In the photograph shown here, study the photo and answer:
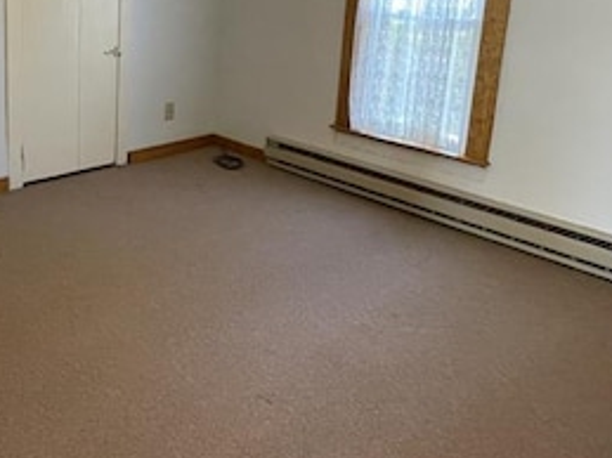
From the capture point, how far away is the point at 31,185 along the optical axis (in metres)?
3.78

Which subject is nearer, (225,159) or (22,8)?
(22,8)

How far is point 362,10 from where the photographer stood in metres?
3.79

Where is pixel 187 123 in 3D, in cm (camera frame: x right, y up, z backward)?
(-93, 82, -470)

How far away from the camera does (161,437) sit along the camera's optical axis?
2.00m

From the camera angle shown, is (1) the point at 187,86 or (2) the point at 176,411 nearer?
(2) the point at 176,411

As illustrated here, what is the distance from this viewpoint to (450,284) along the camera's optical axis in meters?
3.16

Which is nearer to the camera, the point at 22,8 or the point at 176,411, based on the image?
the point at 176,411

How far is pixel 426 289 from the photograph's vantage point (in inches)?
122

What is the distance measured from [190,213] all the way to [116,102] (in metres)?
1.11

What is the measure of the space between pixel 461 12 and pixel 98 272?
236cm

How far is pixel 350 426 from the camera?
2.19 m

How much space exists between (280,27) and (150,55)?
0.95 m

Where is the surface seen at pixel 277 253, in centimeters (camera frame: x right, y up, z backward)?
(-17, -10, -326)

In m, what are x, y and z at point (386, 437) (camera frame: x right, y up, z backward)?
(0.21, -0.61, -2.17)

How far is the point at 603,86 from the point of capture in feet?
10.5

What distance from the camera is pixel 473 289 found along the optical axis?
3.15 m

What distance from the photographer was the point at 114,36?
3.90 metres

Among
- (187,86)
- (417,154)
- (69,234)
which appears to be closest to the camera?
(69,234)

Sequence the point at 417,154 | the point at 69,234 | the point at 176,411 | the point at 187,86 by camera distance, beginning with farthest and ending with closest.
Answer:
the point at 187,86 > the point at 417,154 > the point at 69,234 > the point at 176,411

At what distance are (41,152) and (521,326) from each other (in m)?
2.82

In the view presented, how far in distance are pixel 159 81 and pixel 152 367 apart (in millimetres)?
2608

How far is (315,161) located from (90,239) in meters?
1.68
